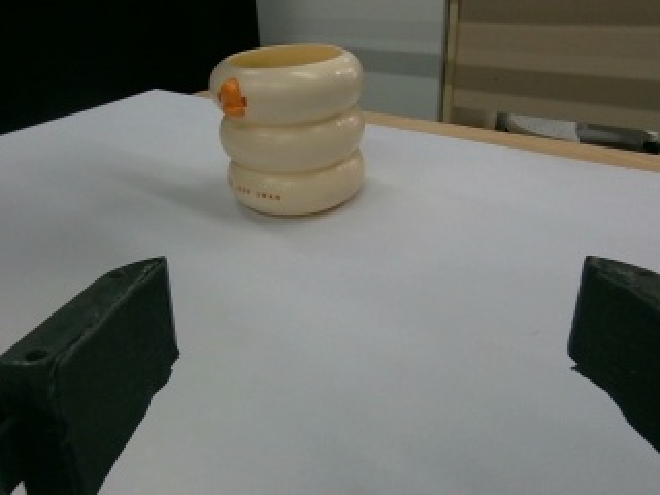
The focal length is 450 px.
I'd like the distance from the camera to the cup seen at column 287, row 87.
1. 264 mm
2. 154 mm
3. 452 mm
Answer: 1
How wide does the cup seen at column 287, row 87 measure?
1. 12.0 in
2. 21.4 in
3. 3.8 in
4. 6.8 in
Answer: 3
